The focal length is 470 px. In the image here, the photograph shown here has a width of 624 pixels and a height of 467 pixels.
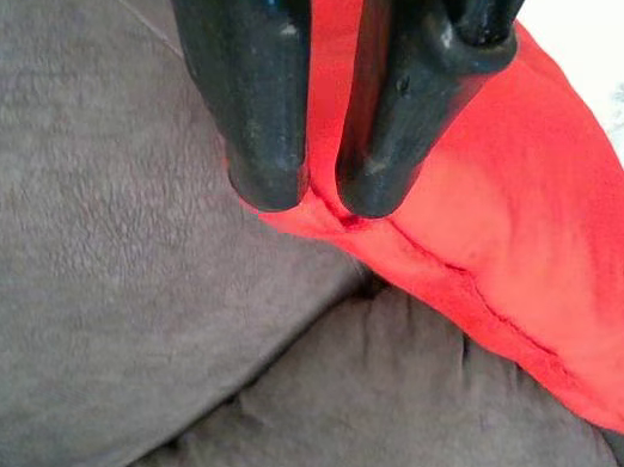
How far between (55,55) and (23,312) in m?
0.124

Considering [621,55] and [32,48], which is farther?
[621,55]

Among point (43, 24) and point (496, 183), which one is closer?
point (496, 183)

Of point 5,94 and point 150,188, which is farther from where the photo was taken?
point 150,188

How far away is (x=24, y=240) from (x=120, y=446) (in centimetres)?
18.3

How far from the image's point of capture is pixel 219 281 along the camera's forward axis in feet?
0.873

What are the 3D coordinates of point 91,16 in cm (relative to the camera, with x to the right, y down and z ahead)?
(-9.7, -9.6, 20.4)

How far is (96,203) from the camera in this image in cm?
21.9

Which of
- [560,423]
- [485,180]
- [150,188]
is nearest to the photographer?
[485,180]

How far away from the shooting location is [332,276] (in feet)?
0.977

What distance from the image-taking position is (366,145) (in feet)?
0.250

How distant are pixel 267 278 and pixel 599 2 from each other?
700 millimetres

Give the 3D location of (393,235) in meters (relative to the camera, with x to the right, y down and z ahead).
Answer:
(0.025, 0.001, 0.145)

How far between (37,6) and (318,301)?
209mm

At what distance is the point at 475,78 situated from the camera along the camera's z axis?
60mm

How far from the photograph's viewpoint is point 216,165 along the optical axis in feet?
0.801

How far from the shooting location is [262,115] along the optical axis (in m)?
0.064

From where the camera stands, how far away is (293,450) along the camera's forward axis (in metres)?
0.277

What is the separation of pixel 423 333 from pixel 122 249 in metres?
0.166

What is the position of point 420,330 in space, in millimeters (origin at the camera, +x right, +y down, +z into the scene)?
(61, 54, 268)

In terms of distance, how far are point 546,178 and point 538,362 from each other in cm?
10.5

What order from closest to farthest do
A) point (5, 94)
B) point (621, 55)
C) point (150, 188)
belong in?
point (5, 94)
point (150, 188)
point (621, 55)

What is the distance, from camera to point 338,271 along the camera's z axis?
0.981 ft
